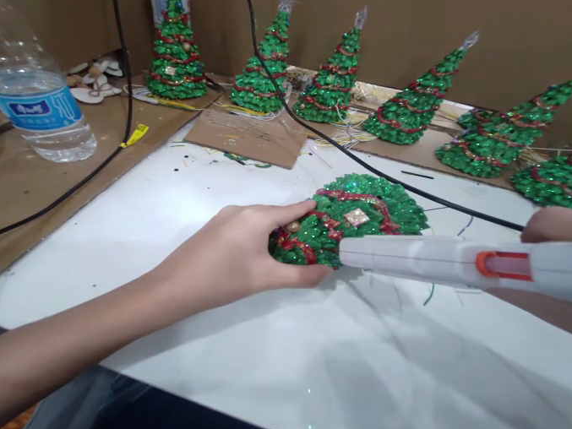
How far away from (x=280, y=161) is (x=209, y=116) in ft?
0.52

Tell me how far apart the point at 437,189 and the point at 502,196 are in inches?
3.91

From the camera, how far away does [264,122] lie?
413mm

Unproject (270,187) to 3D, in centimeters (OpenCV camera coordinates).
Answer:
(-2.0, -4.6, 32.8)

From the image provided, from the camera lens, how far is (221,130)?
0.37 m

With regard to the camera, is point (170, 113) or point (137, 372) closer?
point (137, 372)

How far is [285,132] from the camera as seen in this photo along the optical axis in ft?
1.33

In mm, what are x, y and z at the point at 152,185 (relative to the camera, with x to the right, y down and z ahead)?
(-152, -43, 283)

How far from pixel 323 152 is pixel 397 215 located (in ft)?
0.74

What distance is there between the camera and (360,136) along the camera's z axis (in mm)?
450

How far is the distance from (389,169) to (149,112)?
0.38 meters

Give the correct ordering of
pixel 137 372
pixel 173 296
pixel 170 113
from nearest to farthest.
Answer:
pixel 173 296 → pixel 137 372 → pixel 170 113

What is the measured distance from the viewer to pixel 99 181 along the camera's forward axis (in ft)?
0.87

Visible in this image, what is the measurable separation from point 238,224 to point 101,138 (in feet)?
0.93

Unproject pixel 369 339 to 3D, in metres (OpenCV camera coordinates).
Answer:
(0.063, 0.130, 0.239)

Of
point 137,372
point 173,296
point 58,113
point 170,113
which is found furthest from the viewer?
point 170,113

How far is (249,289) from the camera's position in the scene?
0.539 feet

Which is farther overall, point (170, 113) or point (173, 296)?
point (170, 113)

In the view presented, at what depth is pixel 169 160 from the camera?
318 mm

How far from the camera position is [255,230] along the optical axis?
0.17 m

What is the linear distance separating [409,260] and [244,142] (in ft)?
1.03

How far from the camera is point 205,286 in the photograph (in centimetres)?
15.2

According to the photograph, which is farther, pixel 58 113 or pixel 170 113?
pixel 170 113
